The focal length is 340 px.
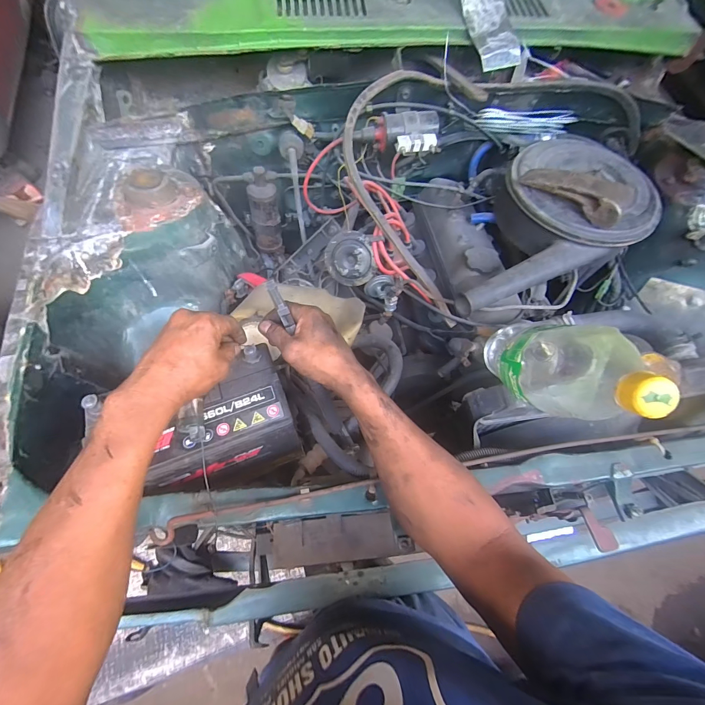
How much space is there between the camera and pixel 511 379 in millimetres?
372

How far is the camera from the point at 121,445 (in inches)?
10.78

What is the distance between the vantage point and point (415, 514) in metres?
0.351

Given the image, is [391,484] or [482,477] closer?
[391,484]

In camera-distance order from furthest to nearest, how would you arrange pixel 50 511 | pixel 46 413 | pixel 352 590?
pixel 352 590 → pixel 46 413 → pixel 50 511

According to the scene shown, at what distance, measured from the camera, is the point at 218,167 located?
2.289ft

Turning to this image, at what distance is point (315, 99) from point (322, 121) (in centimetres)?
4.7

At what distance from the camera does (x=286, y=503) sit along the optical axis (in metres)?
0.397

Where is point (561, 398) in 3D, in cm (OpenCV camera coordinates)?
(22.5, 4.9, 36.3)

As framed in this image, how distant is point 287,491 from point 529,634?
25.8 cm

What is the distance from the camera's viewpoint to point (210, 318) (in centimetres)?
34.8

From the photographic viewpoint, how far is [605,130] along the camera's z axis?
0.699 metres

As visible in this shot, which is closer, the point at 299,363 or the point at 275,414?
the point at 299,363

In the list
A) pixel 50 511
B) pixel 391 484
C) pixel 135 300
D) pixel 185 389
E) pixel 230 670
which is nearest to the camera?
pixel 50 511

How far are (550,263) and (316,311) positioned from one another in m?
0.378

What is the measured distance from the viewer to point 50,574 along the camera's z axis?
222mm

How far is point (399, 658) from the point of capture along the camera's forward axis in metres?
0.268

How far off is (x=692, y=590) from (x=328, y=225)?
70.41 inches

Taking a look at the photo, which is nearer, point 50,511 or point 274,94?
point 50,511

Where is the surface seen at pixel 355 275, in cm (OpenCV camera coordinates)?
(0.6, -14.4, 63.3)

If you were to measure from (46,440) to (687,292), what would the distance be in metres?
1.078

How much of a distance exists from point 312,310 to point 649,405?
0.318 metres

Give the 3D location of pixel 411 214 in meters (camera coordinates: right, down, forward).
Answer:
(0.136, -0.315, 0.773)
